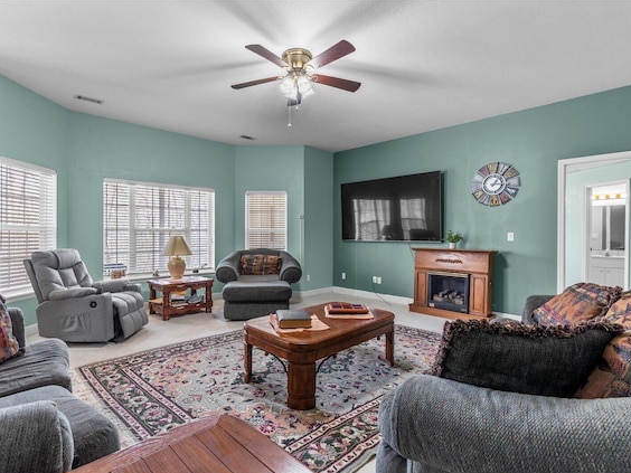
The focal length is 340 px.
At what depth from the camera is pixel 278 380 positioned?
2.58 meters

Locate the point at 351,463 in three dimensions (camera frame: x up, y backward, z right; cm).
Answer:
(-113, -169, 18)

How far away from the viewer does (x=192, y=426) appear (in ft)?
3.63

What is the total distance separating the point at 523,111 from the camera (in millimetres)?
4362

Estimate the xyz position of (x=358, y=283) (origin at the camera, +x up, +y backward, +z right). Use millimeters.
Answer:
(-850, -6159, 773)

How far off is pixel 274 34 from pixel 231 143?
341 cm

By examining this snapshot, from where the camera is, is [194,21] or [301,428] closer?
[301,428]

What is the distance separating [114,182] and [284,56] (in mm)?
3248

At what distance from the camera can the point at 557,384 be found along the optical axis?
3.26 ft

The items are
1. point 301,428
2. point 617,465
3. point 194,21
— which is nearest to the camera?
point 617,465

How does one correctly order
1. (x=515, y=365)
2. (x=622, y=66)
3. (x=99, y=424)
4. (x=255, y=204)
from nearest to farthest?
(x=515, y=365) → (x=99, y=424) → (x=622, y=66) → (x=255, y=204)

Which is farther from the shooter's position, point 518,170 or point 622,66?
point 518,170

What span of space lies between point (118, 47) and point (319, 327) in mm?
2795

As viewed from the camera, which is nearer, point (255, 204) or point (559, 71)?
point (559, 71)

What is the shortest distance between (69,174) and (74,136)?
500mm

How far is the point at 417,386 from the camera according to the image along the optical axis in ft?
3.30

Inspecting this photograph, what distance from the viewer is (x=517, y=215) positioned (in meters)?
4.44

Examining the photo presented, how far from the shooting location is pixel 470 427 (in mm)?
865

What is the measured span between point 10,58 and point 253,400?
3602 millimetres

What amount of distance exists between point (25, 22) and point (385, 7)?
2.60 m

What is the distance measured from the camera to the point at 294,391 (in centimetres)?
218

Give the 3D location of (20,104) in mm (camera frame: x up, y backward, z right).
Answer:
(1411, -3493, -3150)

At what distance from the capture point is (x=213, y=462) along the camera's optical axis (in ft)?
3.07
